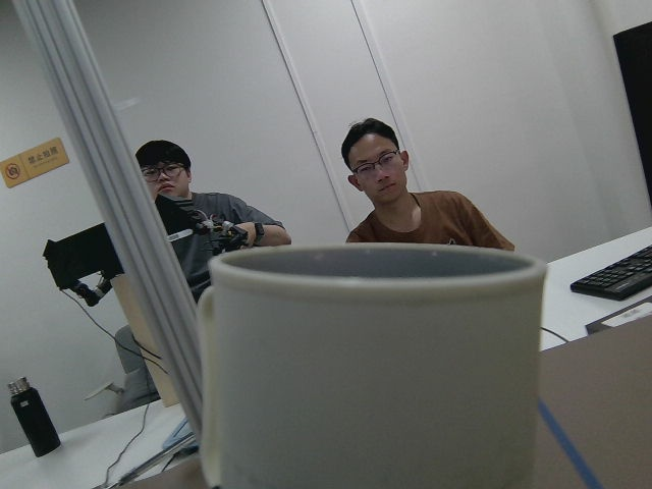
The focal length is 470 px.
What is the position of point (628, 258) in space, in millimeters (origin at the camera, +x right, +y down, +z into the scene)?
(657, 33, 1028)

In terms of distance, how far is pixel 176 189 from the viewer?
1.718 metres

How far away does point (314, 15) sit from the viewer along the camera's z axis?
2.387 meters

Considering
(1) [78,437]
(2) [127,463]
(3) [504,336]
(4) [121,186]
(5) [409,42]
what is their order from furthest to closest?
1. (5) [409,42]
2. (1) [78,437]
3. (2) [127,463]
4. (4) [121,186]
5. (3) [504,336]

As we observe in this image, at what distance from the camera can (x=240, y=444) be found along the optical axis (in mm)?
103

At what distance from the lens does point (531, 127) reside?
2412 mm

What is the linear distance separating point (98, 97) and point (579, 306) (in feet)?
3.029

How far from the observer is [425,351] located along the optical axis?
9.2cm

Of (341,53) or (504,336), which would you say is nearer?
(504,336)

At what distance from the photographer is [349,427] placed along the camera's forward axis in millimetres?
91

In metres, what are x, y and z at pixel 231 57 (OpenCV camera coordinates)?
(-0.494, -0.960, 2.437)

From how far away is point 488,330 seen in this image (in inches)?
4.11

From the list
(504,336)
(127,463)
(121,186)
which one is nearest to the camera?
(504,336)

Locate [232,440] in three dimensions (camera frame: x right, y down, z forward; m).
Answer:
(-0.021, 0.044, 0.104)

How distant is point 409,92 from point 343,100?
33.6 cm

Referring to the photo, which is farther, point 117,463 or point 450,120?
point 450,120

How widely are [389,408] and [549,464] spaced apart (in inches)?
15.99

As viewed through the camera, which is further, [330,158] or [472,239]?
[330,158]

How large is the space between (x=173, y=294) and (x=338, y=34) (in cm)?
212.5

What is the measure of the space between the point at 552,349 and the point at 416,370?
594 mm

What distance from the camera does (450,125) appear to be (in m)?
2.431

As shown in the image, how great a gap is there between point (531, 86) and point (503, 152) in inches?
13.89

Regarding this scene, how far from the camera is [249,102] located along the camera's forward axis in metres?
2.462
